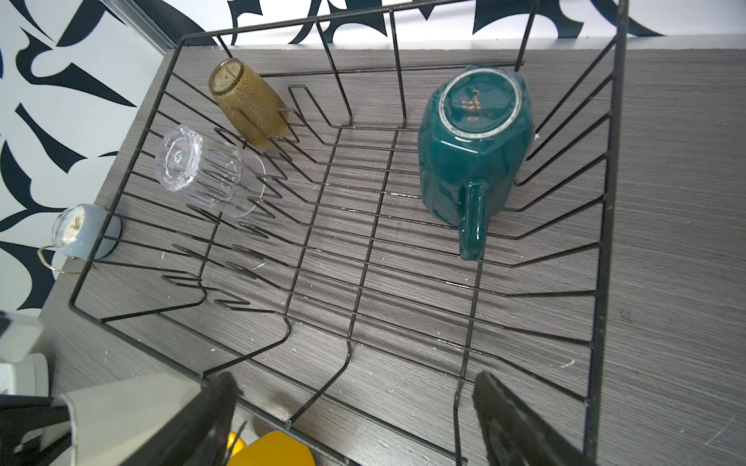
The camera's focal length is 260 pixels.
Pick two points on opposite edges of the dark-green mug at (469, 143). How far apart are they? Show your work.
Real span ≈ 12.1 cm
Edges: (438, 218), (502, 69)
Apparent span = √((502 - 438)² + (218 - 69)²) = 162 px
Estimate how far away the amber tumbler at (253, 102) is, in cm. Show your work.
Real span ≈ 6.6 cm
Edges: (230, 122), (272, 88)
Apparent span = √((272 - 230)² + (122 - 88)²) = 54 px
Depth = focal length · real span / apparent span = 260 · 6.6 / 54 = 31.8 cm
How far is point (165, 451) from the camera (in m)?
0.06
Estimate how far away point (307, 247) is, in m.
0.32
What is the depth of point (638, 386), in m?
0.21
